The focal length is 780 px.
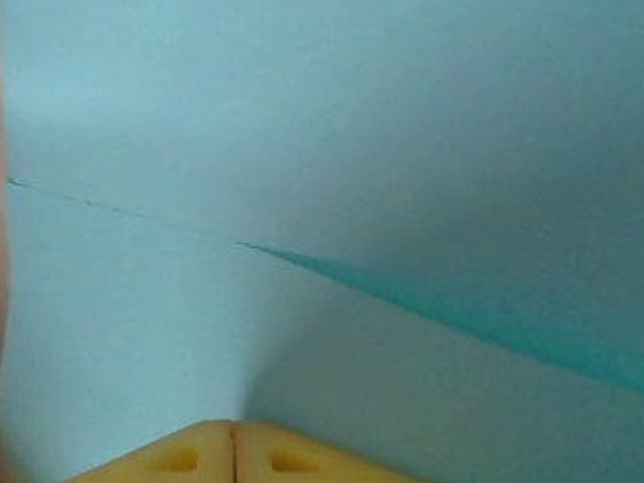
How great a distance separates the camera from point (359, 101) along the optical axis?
0.249 ft

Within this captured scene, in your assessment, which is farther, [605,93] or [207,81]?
[207,81]

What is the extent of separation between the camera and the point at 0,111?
0.362ft

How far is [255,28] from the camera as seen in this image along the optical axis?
8.1cm

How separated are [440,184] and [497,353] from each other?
0.016 meters

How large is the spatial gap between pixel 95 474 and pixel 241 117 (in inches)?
1.57

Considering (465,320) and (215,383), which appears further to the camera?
(215,383)

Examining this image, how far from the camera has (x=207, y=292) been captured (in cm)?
9.4

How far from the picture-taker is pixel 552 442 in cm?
7.3

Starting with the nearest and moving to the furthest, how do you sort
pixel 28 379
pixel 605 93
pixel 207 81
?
pixel 605 93, pixel 207 81, pixel 28 379

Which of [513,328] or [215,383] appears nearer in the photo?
[513,328]

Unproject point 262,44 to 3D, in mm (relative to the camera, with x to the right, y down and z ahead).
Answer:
(-6, -21, 81)

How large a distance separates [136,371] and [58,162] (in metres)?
0.031

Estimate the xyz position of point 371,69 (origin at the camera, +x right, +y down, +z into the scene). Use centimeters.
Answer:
(0.5, -1.6, 7.4)

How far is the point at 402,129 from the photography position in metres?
0.074

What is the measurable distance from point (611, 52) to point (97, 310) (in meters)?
0.074

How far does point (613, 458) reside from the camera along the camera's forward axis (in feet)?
0.231

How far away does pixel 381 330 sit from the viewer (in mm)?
81

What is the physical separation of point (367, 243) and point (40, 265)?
0.057 metres

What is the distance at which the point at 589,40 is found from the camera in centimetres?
6.3

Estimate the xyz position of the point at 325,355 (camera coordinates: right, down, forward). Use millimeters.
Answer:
(0, 12, 86)

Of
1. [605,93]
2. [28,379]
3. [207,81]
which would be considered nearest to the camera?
[605,93]
